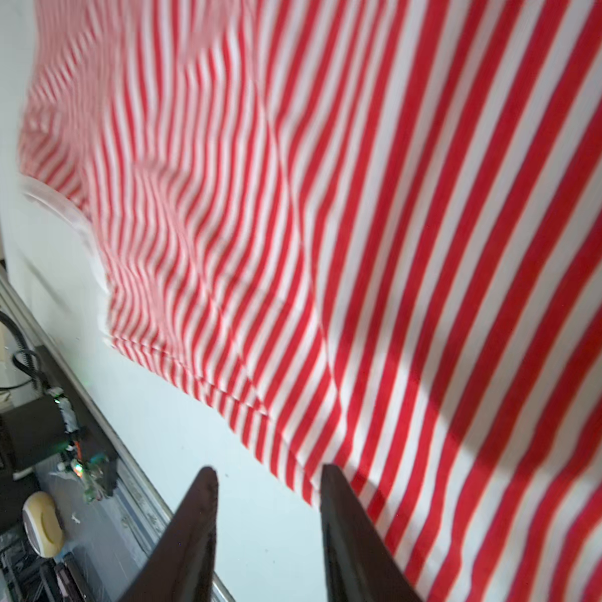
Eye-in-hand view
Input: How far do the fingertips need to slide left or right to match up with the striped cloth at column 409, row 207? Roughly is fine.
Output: 5 cm to the right
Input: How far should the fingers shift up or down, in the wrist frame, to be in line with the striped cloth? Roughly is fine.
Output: 6 cm up
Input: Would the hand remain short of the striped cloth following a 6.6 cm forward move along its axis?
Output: nope
